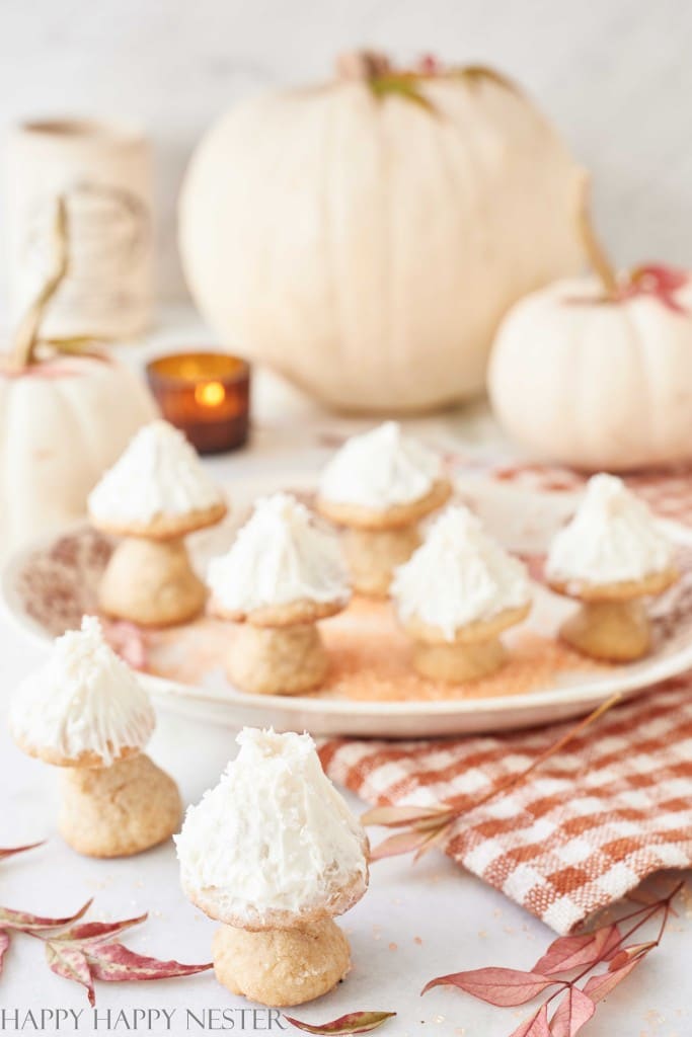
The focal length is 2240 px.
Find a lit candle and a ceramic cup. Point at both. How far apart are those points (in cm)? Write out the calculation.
Lit candle: at (204, 397), depth ~ 118.0 cm
Ceramic cup: at (93, 223), depth ~ 132.9 cm
Offset in the image plane ~ 13.4 cm
Depth offset = 132.9 - 118.0 = 14.9 cm
Total distance = sqrt(offset in the image plane**2 + depth offset**2) = sqrt(13.4**2 + 14.9**2) = 20.0 cm
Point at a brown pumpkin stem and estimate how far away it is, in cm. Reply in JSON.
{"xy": [45, 294], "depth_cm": 103.2}
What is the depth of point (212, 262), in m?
1.244
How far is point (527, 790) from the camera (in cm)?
86.0
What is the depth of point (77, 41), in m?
1.397
